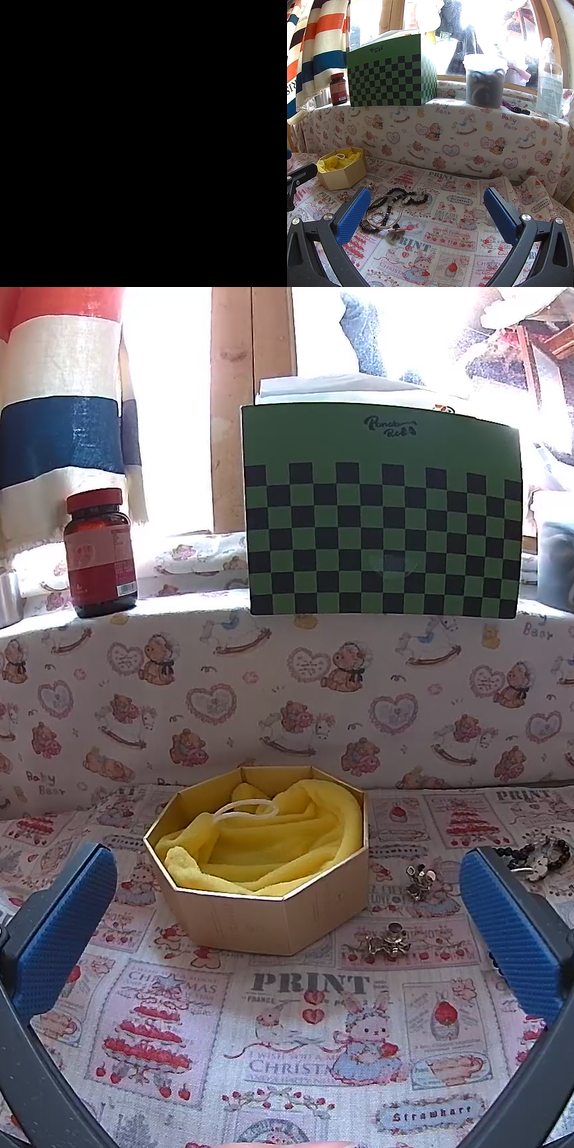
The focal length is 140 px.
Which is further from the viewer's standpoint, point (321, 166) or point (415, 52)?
point (321, 166)

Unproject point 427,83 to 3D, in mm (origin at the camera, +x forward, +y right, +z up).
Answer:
(248, -6, 119)

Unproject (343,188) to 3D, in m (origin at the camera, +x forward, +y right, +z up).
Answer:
(0.214, -0.169, -0.086)

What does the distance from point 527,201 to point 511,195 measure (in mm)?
50

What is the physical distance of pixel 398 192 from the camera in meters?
0.231

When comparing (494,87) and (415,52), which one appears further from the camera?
(494,87)

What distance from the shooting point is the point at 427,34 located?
0.549 m

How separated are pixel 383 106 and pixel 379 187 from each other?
6.64 inches

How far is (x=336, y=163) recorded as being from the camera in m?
0.267

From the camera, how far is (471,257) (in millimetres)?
118

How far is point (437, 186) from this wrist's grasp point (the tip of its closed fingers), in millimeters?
130

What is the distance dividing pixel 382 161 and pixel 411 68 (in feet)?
0.767

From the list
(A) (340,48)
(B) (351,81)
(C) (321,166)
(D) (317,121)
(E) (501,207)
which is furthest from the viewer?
(D) (317,121)

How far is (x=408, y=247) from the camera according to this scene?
0.432ft

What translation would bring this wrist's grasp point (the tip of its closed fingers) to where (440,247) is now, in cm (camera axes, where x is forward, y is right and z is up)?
(0.7, 1.5, -8.9)

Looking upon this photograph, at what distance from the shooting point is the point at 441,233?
6.14 inches

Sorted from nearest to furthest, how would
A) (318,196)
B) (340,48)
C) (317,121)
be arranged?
1. (318,196)
2. (340,48)
3. (317,121)

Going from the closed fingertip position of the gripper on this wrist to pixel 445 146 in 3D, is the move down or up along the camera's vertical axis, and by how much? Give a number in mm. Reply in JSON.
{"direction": "up", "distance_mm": 36}

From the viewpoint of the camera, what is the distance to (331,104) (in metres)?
0.381

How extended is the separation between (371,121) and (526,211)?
1.260 ft

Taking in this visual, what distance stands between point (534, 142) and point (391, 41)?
338mm

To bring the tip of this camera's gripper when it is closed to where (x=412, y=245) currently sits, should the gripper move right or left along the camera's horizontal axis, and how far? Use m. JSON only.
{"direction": "left", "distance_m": 0.020}

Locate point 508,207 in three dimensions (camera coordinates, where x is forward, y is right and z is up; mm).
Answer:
(72, 52, -42)

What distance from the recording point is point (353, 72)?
0.229 meters

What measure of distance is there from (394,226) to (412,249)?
0.043 m

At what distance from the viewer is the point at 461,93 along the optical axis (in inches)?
13.03

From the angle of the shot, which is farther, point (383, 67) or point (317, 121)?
point (317, 121)
